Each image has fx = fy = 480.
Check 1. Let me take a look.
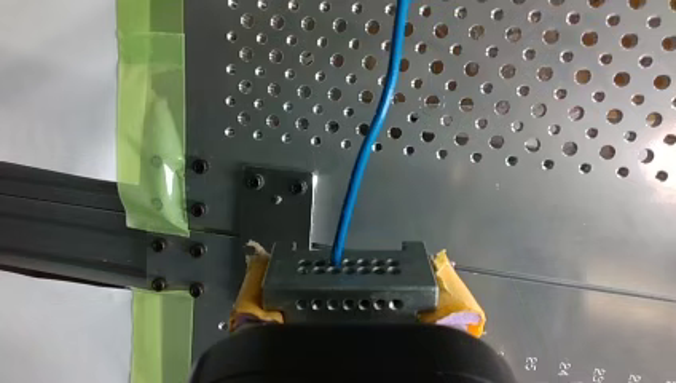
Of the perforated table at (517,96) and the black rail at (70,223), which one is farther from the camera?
black rail
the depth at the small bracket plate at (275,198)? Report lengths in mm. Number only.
316
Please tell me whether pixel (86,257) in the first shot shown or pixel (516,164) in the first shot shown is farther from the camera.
pixel (86,257) in the first shot shown
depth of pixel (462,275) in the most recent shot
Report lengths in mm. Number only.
303
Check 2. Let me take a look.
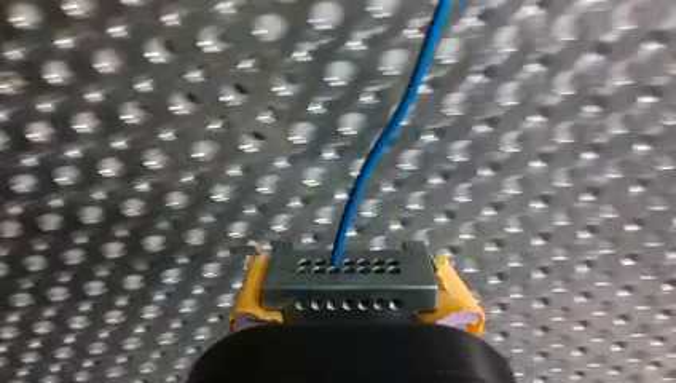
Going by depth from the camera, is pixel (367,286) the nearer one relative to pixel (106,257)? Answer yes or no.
Yes
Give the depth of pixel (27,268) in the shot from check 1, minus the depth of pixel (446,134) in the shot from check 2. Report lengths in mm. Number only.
207
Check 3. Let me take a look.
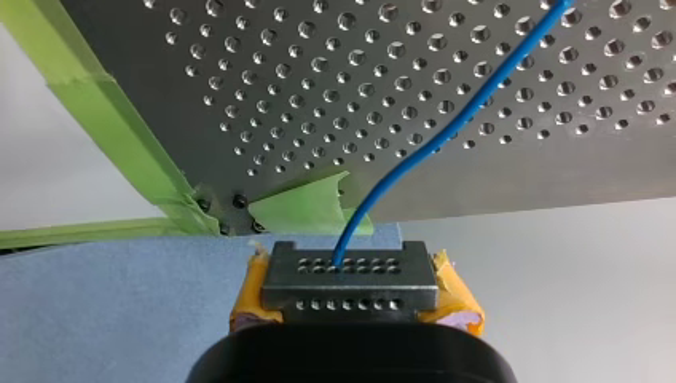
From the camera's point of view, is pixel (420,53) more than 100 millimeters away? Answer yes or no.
Yes
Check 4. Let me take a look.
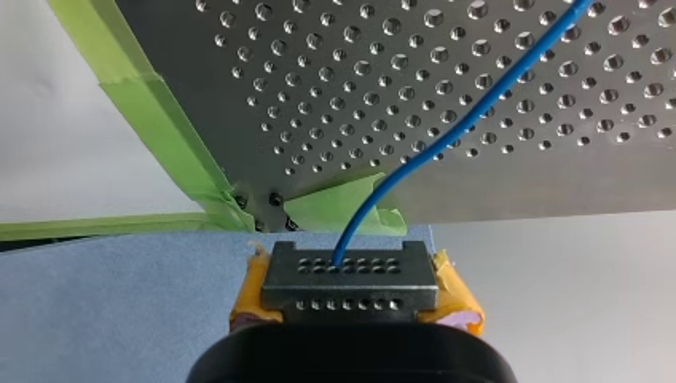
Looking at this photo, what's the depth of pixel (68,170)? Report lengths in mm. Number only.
377
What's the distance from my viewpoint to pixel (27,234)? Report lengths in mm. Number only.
472
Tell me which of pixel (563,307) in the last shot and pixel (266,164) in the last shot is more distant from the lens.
pixel (563,307) in the last shot
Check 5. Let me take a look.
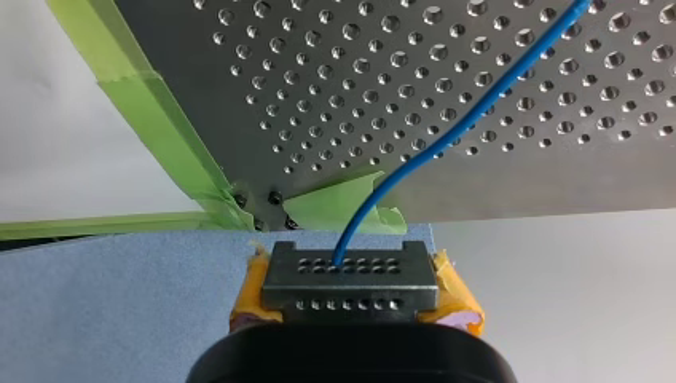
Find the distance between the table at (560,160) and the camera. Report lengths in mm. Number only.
287
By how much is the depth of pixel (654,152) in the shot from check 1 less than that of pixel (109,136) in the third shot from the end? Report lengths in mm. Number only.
46
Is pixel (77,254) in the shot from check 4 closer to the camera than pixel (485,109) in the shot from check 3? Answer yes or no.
No
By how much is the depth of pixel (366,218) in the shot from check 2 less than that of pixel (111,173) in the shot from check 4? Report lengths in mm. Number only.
163
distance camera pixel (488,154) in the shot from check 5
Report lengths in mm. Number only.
292
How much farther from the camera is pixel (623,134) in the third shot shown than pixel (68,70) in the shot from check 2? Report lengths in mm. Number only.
95
